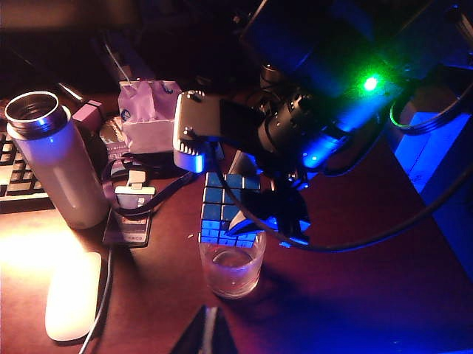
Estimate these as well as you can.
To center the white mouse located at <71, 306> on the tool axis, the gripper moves 20 centimetres left and 26 centimetres down.
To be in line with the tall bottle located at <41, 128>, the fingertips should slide 21 centimetres left.
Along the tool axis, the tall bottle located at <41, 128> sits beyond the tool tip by 27 centimetres.
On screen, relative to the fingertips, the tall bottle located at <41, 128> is higher.
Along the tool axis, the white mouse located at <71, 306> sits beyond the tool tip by 21 centimetres.
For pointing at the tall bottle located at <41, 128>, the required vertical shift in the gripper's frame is down.
